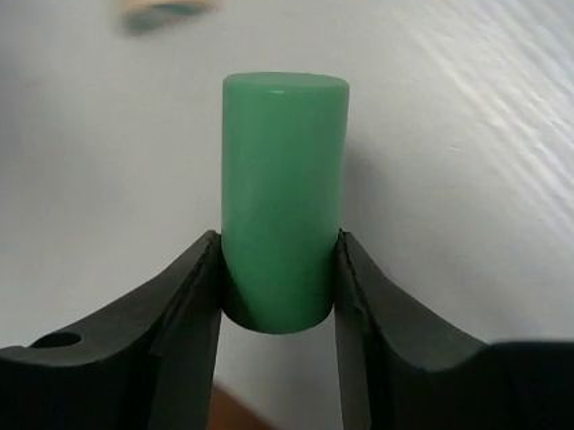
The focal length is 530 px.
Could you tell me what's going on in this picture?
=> Two black gripper fingers are holding a smooth green cylinder above a pale, blurry surface. Bright streaks run across the right side, and a small out-of-focus tan object sits near the top left.
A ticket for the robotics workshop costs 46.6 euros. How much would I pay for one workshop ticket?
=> 46.6 euros
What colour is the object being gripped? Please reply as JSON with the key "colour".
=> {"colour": "green"}
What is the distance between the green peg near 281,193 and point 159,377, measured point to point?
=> 52 mm
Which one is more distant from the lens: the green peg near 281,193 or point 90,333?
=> the green peg near 281,193
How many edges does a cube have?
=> A cube has 12 edges.
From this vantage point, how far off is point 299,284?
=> 129 mm
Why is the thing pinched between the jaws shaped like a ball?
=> It's a cylinder, not a ball.
